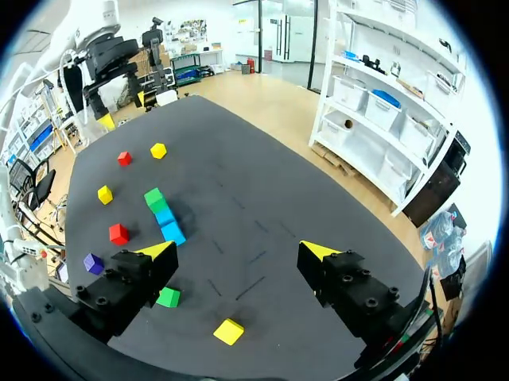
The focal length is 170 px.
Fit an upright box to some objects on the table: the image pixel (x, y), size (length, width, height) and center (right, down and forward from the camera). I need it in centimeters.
1. red cube: [118, 235], [3.9, 3.4, 3.1], [-26.3, 9.5, 24.6] cm
2. green cube: [155, 200], [3.5, 3.4, 5.9], [-17.7, 3.1, 28.1] cm

